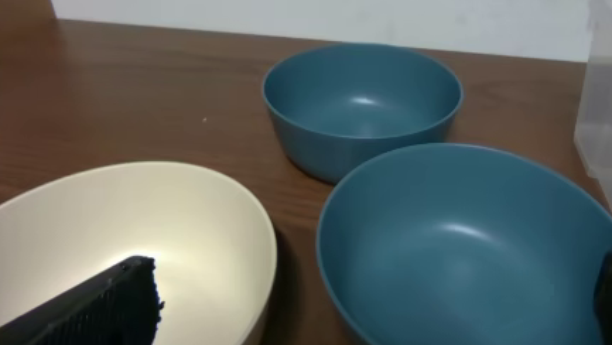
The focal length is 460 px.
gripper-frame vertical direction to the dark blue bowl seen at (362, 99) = Down
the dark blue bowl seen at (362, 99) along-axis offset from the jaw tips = 14.0 inches
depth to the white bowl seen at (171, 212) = 11.5 inches
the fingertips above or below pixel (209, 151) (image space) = Below
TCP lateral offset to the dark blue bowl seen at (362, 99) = Left by 0.2 inches
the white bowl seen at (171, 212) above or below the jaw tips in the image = Above
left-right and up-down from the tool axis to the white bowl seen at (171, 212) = Left by 4.9 inches / down by 4.4 inches
